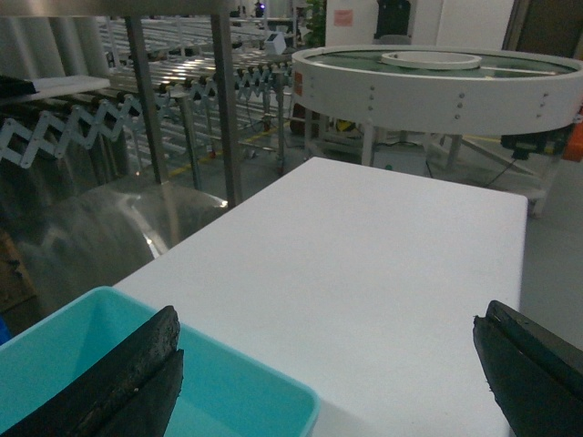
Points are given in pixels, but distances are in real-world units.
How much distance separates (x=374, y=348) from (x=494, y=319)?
13.33 inches

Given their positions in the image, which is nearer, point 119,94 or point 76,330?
point 76,330

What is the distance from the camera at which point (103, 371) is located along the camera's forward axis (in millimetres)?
74

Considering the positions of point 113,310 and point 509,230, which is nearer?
point 113,310

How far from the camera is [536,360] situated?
8.0 cm

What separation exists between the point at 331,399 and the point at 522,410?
0.982 ft

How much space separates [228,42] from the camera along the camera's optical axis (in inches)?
40.17

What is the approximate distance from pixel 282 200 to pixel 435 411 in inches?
19.12

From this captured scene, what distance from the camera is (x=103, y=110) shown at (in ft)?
4.663

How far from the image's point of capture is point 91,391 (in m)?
0.069

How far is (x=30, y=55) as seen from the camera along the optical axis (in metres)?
1.701

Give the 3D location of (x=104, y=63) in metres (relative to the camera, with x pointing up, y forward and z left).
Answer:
(0.891, 1.969, 1.049)

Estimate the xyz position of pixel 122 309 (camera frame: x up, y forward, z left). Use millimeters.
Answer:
(-74, 337, 162)

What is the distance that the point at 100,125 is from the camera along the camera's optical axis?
1.425 meters

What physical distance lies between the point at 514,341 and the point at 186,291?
18.33 inches

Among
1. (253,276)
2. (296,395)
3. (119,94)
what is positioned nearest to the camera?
(296,395)

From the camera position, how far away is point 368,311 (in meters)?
0.464
